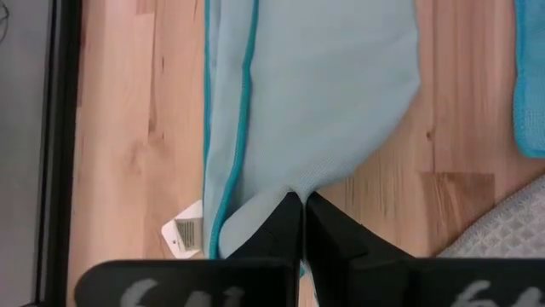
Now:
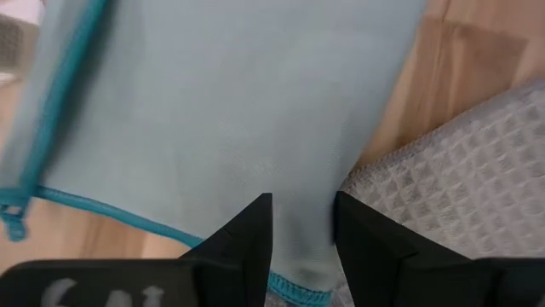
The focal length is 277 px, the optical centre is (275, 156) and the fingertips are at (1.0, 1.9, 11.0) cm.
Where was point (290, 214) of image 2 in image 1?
out of view
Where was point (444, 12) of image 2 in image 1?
[433, 168]
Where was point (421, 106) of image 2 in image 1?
[439, 228]
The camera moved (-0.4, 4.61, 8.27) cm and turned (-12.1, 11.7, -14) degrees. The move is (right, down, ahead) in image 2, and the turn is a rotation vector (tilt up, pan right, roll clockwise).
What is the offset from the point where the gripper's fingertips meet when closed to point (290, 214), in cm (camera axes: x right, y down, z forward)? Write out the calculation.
In image 1: out of view, so can't triangulate
Depth ~ 11.9 cm
Right of the camera = (x - centre x) * depth / focal length = (290 - 275) * 11.9 / 277 = 0.6 cm
Down from the camera = (y - centre y) * depth / focal length = (214 - 156) * 11.9 / 277 = 2.5 cm
From the fingertips = (right, down, depth) - fingertips = (0.6, 2.5, 11.9) - (1.0, 1.9, 11.0) = (-0.4, 0.6, 0.9) cm
Between the fingers? maybe
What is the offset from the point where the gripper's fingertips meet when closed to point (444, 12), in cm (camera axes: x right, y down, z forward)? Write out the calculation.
In image 1: (433, 168)
Lens distortion: small
Without the rotation = (433, 168) rotated by (12.1, -11.7, 14) degrees = (365, 139)
Parallax in y = 139 - 12 = 127 px
Pixels from centre = 139 - 156 = -17 px
Depth = (focal length * move down - pixels from centre * move ahead) / parallax = (277 * 4.61 - (-17) * 8.27) / 127 = (1276.97 - (-140.59)) / 127 = 1417.56 / 127 = 11.2 cm
Right of the camera = (x - centre x) * depth / focal length = (444 - 275) * 11.2 / 277 = 6.8 cm
Down from the camera = (y - centre y) * depth / focal length = (12 - 156) * 11.2 / 277 = -5.8 cm
From the fingertips = (right, down, depth) - fingertips = (6.8, -5.8, 11.2) - (1.0, 1.9, 11.0) = (5.8, -7.7, 0.2) cm
Between the fingers? no
